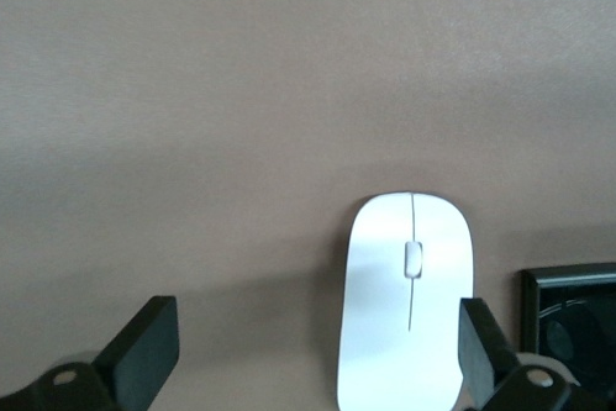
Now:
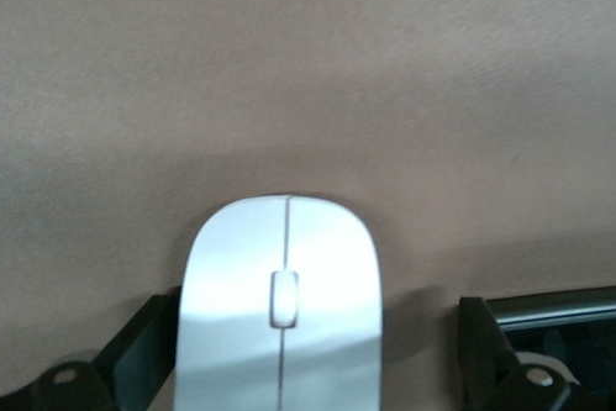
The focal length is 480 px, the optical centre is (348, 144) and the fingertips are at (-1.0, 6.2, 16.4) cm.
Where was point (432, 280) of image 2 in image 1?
[503, 253]
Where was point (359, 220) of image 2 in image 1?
[459, 210]
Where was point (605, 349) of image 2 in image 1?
out of view
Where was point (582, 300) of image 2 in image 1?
[604, 269]
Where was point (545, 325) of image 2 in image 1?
[578, 284]
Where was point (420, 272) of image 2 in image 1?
[494, 247]
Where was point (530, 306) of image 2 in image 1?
[568, 272]
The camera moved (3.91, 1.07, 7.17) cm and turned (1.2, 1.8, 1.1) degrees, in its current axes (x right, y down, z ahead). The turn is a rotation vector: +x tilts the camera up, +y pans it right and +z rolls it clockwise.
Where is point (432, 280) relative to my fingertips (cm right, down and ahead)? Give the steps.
Same point in image 1: (503, 253)
Lens distortion: small
Without the rotation = (503, 253) rotated by (-1.2, -1.8, -1.1) degrees = (489, 260)
Disparity in x = 489 - 432 = 57 px
Pixels from centre = 489 - 348 = 141 px
Depth = (focal length * move right - pixels from centre * move ahead) / disparity = (480 * 3.91 - 141 * 7.17) / 57 = (1876.8 - 1010.97) / 57 = 865.83 / 57 = 15.2 cm
Right of the camera = (x - centre x) * depth / focal length = (432 - 348) * 15.2 / 480 = 2.7 cm
Down from the camera = (y - centre y) * depth / focal length = (280 - 144) * 15.2 / 480 = 4.3 cm
From the fingertips = (right, down, depth) - fingertips = (2.7, 4.3, 15.2) - (-1.0, 6.2, 16.4) = (3.7, -1.9, -1.2) cm
Between the fingers? no
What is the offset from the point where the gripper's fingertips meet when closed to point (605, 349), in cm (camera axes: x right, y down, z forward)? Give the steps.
Same point in image 1: out of view, so can't triangulate
Depth by eye: about 15.1 cm
Right of the camera = (x - centre x) * depth / focal length = (605 - 348) * 15.1 / 480 = 8.1 cm
Down from the camera = (y - centre y) * depth / focal length = (349 - 144) * 15.1 / 480 = 6.4 cm
From the fingertips = (right, down, depth) - fingertips = (8.1, 6.4, 15.1) - (-1.0, 6.2, 16.4) = (9.1, 0.2, -1.3) cm
Between the fingers? no
